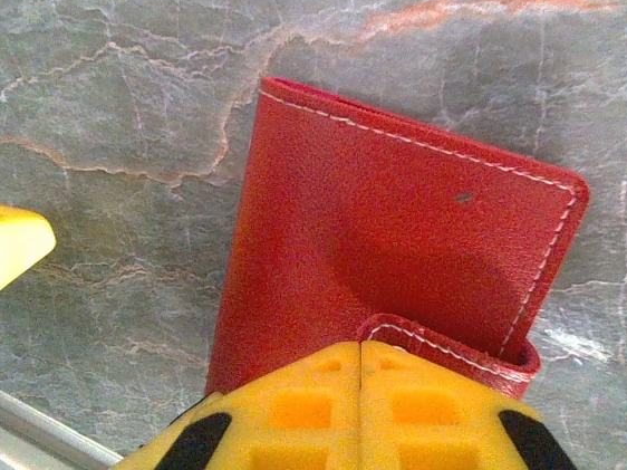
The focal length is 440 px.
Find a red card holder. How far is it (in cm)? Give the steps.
Position in the image: (391, 229)
Endpoints: (234, 233), (547, 291)
Span in the image = √((547 − 234)² + (291 − 233)²) = 318 px
Actual span ≈ 7.4 cm
Distance from the camera = focal length × actual span ÷ span in the image = 440 × 7.4 ÷ 318 = 10.2 cm
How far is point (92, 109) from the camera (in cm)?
13.1
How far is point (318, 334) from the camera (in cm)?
10.5
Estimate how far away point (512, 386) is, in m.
0.092
